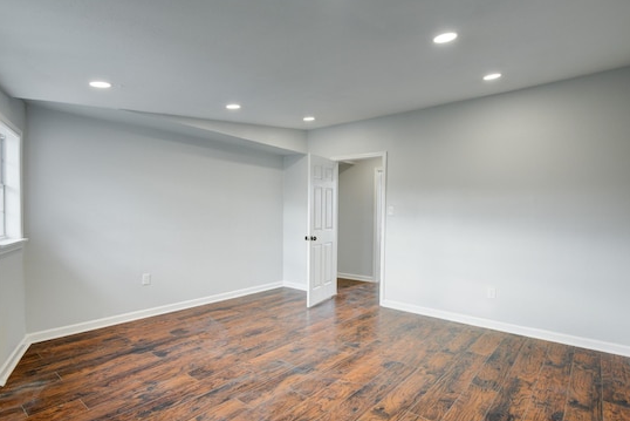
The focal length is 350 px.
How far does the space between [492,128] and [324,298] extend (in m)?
3.00

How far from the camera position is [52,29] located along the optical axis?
1985mm

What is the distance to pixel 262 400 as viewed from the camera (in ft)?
7.72

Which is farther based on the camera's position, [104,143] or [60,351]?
[104,143]

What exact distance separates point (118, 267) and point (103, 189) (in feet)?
2.91

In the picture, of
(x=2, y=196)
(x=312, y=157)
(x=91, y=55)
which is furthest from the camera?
(x=312, y=157)

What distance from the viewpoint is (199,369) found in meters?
2.80

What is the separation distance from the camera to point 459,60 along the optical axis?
275 cm

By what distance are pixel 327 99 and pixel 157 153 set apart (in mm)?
2161

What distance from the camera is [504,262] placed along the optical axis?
3.73 metres

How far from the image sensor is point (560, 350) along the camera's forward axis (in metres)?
3.24

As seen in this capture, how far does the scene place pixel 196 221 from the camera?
15.2 feet

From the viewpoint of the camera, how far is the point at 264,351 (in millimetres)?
3185

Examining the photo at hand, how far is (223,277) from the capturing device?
4.97 meters

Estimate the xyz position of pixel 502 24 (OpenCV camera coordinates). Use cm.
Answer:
(115, -114, 219)

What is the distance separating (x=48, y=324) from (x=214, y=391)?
213 cm

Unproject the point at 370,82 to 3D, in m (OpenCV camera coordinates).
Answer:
(0.50, -1.15, 3.21)

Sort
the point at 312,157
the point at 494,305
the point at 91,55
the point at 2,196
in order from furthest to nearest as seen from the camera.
the point at 312,157 → the point at 494,305 → the point at 2,196 → the point at 91,55

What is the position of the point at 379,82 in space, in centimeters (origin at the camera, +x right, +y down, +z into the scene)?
(59, -115, 322)

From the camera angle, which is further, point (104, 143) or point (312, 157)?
point (312, 157)

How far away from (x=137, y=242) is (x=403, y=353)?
10.4 ft

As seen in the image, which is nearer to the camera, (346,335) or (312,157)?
(346,335)

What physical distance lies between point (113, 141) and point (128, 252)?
1.26 metres
